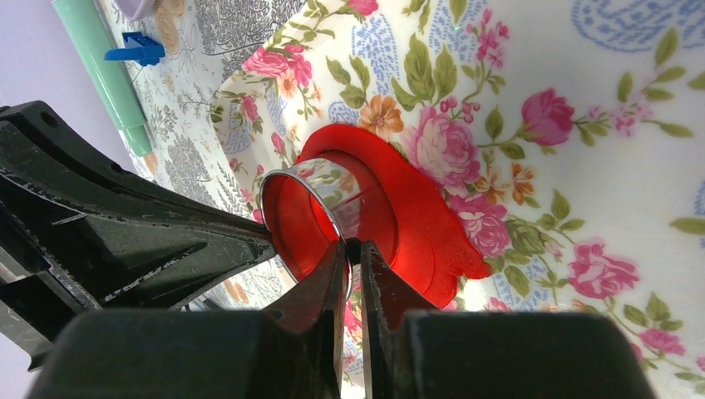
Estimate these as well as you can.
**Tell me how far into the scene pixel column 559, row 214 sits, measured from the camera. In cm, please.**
11.2 cm

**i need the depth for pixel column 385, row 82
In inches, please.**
5.5 in

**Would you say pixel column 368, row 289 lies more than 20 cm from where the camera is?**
No

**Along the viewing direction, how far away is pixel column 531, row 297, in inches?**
5.2 in

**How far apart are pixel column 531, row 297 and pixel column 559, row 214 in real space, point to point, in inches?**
1.5 in

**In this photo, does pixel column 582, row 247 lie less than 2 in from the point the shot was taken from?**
No

